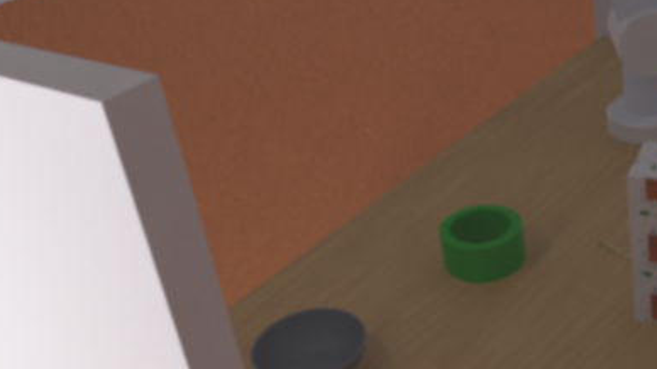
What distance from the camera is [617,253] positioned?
3.674 ft

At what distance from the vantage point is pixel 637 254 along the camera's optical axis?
3.172 feet

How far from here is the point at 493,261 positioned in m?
1.113

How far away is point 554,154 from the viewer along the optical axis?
1.367m

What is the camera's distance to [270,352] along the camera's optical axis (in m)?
1.057

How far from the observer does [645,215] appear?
93.9 cm

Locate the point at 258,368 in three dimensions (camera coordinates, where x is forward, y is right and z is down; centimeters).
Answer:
(101.8, -7.1, 19.0)

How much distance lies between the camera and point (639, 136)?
1.332m

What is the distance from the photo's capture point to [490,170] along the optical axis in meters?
1.364
